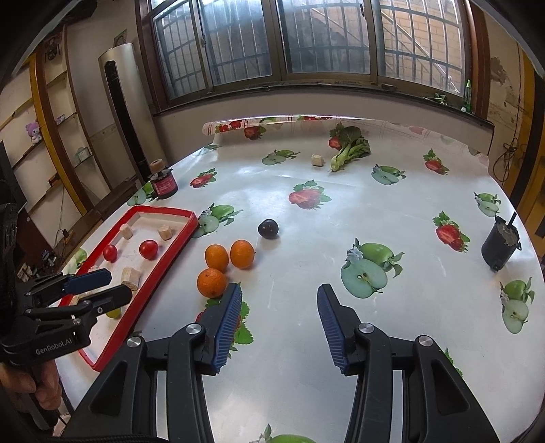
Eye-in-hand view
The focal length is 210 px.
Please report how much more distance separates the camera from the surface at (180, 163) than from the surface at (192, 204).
Around 14.3 centimeters
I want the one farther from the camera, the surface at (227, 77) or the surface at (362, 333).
The surface at (227, 77)
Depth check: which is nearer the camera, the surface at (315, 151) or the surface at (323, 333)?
The surface at (323, 333)
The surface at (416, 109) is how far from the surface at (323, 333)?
Around 123.2 centimeters
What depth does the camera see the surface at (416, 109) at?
Around 81.5 centimeters
